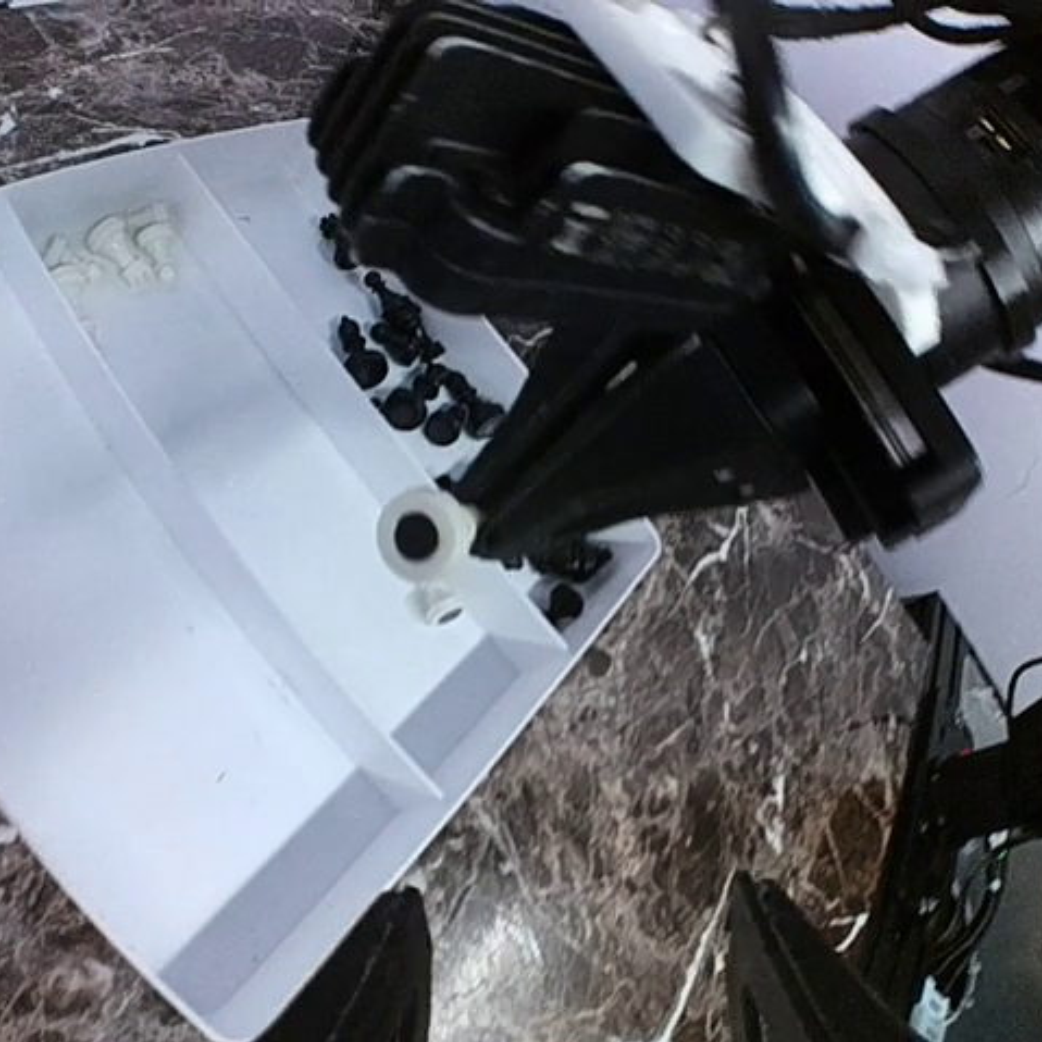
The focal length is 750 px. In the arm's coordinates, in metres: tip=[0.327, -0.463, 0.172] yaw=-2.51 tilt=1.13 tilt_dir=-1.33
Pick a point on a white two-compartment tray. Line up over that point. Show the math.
White two-compartment tray: pixel (149, 618)
Where the gripper would land: (265, 920)
Gap right in the picture ≈ -0.053 m
Gap up in the picture ≈ 0.086 m
Picture right, in the arm's axes = (cos(yaw), sin(yaw)) = (cos(-2.51), sin(-2.51)) = (-0.807, -0.590)
Picture up, in the arm's axes = (-sin(yaw), cos(yaw)) = (0.590, -0.807)
Move = gap right × picture right + gap up × picture up = -0.053 × (-0.807, -0.590) + 0.086 × (0.590, -0.807) = (0.094, -0.038) m
Target = tip + move = (0.327, -0.463) + (0.094, -0.038) = (0.421, -0.501) m
Length of the move = √(0.094² + (-0.038)²) = 0.101 m
Lined up before moving (within 0.02 m)? 0.101 ≥ 0.02, so no
